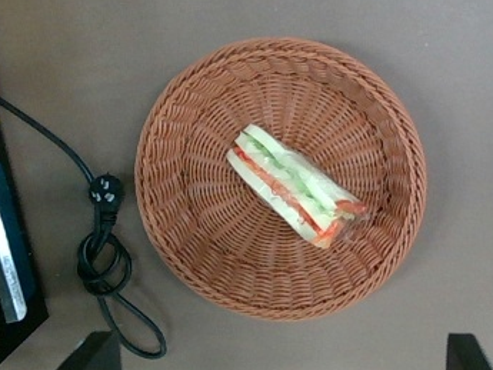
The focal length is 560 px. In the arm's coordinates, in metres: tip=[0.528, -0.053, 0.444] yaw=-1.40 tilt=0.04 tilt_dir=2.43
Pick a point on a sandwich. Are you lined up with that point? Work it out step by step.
Sandwich: pixel (295, 187)
Where the gripper would land: (329, 134)
Gap right in the picture ~ -0.030 m
Gap up in the picture ~ -0.037 m
Picture right, in the arm's axes = (cos(yaw), sin(yaw)) = (cos(-1.40), sin(-1.40)) = (0.170, -0.985)
Picture up, in the arm's axes = (-sin(yaw), cos(yaw)) = (0.985, 0.170)
Move = gap right * picture right + gap up * picture up = -0.030 * (0.170, -0.985) + (-0.037) * (0.985, 0.170) = (-0.042, 0.023) m
Goal = tip + move = (0.528, -0.053) + (-0.042, 0.023) = (0.486, -0.030) m
Length of the move = sqrt((-0.042)**2 + 0.023**2) = 0.048 m
Lined up (within 0.02 m)? 0.048 >= 0.02, so no
